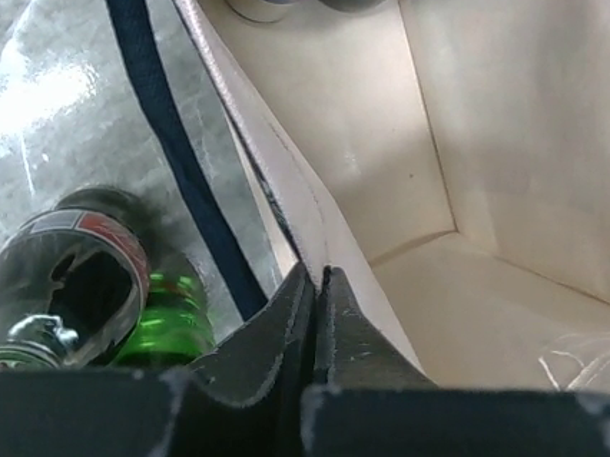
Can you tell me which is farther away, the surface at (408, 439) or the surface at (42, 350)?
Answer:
the surface at (42, 350)
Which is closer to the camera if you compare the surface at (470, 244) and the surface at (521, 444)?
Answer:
the surface at (521, 444)
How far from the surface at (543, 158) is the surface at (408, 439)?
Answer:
approximately 0.288 m
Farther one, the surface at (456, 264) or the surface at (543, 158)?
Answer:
the surface at (456, 264)
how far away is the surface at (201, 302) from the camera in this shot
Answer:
approximately 0.355 m
